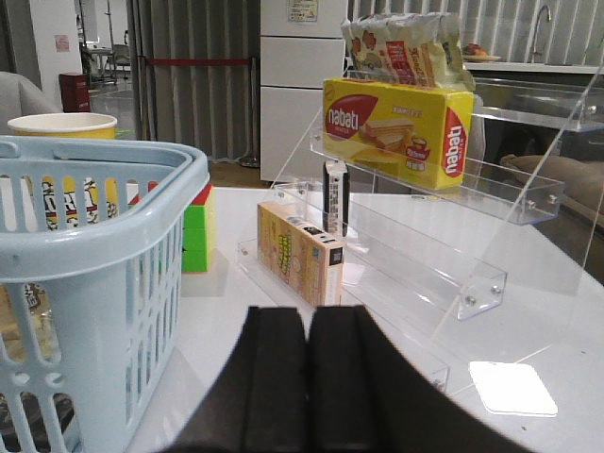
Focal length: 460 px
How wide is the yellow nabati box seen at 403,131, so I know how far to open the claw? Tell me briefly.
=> I'd say 9.2 cm.
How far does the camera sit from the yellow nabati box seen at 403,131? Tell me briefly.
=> The camera is 46.6 cm from the yellow nabati box seen at 403,131.
